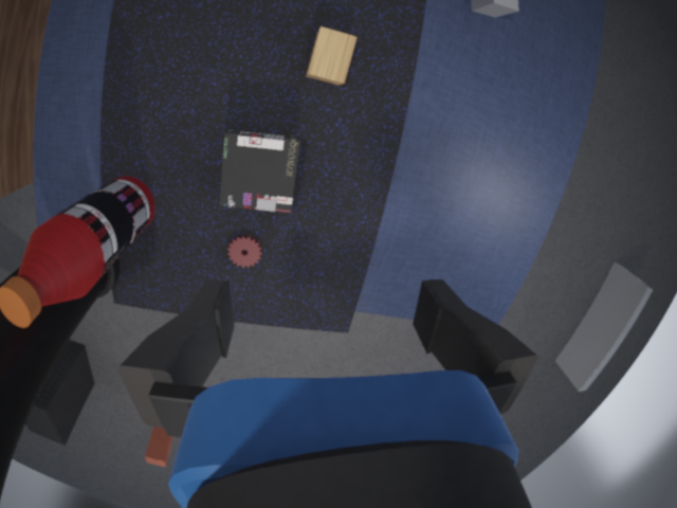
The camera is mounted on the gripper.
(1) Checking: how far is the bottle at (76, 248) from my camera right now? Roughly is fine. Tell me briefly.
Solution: Approximately 6 in.
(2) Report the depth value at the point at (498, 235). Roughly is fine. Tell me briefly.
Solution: Looks like 15 in.
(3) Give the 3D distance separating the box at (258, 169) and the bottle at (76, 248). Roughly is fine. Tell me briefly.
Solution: Somewhere around 6 in.
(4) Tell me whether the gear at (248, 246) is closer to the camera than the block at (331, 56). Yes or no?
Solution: no
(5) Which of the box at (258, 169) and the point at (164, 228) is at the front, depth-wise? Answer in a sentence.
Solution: The box at (258, 169) is nearer.
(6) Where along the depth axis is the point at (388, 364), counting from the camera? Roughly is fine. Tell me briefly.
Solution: 67 in from the camera.
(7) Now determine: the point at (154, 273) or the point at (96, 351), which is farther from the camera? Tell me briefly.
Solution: Farther: the point at (96, 351)
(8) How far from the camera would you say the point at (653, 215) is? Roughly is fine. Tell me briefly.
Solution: Estimated at 64 in.
